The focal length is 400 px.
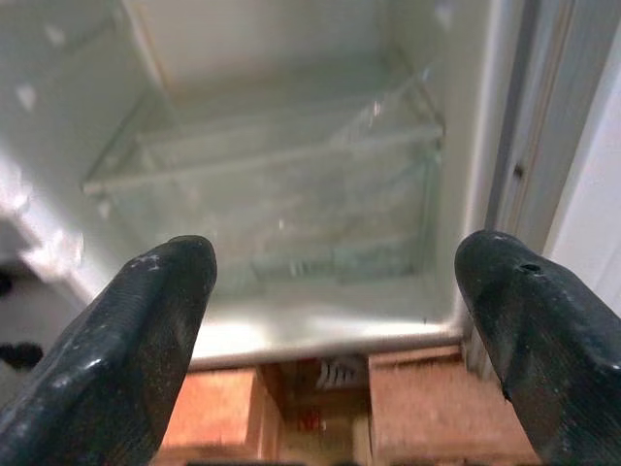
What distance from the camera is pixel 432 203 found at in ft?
1.453

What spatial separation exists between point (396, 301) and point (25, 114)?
0.446m

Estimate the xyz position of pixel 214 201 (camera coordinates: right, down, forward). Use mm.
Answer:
(-109, -36, 445)

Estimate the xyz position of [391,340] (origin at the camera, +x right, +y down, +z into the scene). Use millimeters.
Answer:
(98, 131, 482)

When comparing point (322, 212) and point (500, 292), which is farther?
point (322, 212)

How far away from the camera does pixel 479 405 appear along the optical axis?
0.446 m

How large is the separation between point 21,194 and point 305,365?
0.529 m

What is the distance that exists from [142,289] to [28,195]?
36.6cm

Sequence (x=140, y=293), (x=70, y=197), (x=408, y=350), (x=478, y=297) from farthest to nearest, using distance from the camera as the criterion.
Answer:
(x=408, y=350) → (x=70, y=197) → (x=478, y=297) → (x=140, y=293)

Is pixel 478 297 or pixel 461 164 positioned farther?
pixel 461 164

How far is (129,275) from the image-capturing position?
71 millimetres

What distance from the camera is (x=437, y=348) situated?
1.608 ft

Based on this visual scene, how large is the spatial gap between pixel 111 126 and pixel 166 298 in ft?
1.611

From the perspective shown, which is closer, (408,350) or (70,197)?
(70,197)

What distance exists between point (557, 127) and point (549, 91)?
0.021 meters

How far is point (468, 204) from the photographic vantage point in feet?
1.110

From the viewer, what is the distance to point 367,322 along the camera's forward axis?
495mm

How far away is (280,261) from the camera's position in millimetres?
520

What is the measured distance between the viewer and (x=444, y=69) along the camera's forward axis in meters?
0.338

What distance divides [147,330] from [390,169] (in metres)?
0.377

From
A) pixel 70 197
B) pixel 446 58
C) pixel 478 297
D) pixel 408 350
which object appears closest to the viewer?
pixel 478 297

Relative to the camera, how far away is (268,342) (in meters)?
0.503

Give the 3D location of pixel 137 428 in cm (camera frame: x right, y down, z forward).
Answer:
(-2.8, 3.1, 6.3)
